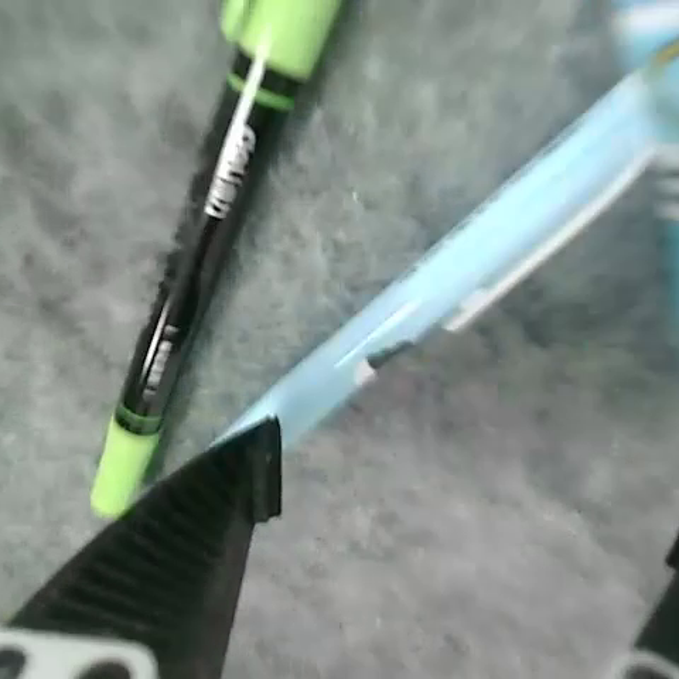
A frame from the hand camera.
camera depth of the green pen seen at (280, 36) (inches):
3.6
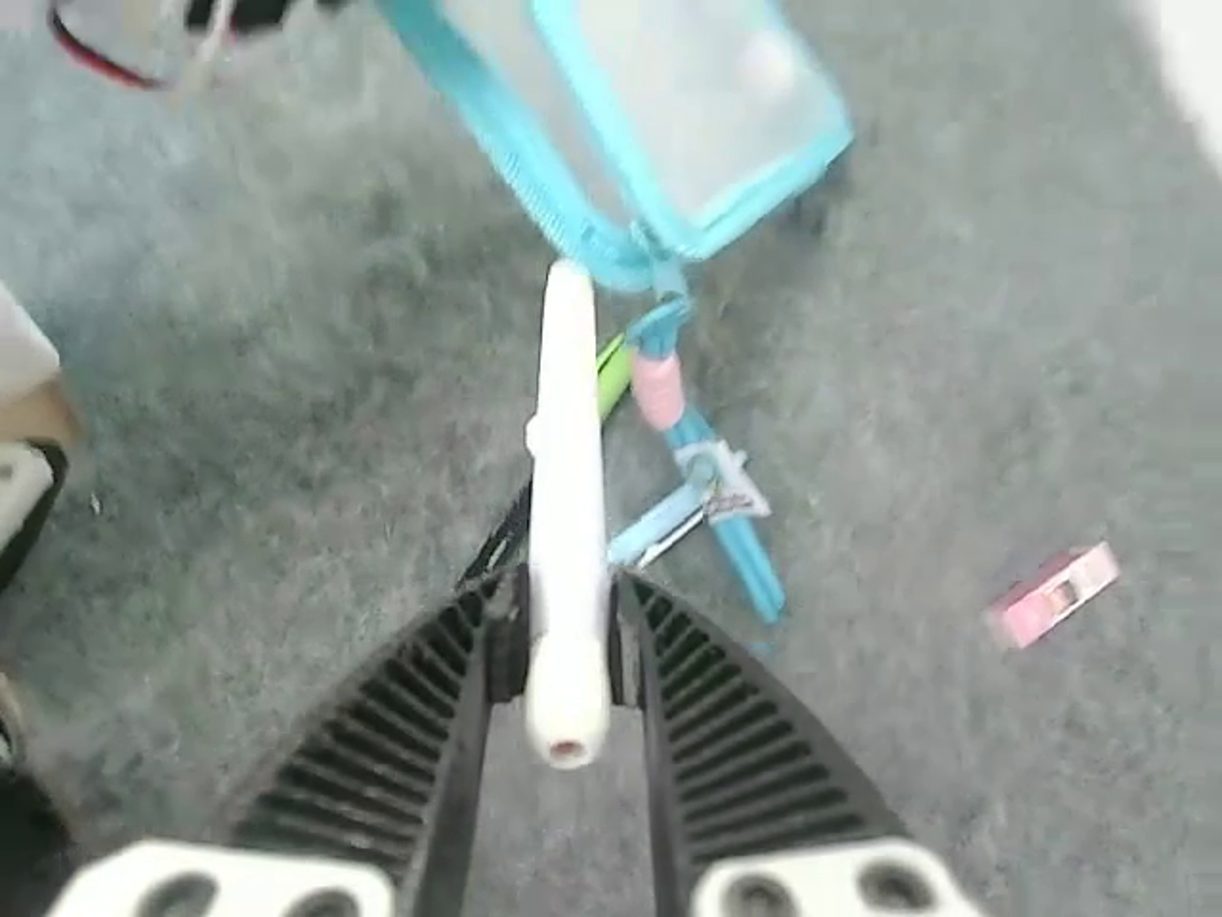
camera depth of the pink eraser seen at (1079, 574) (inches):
14.5
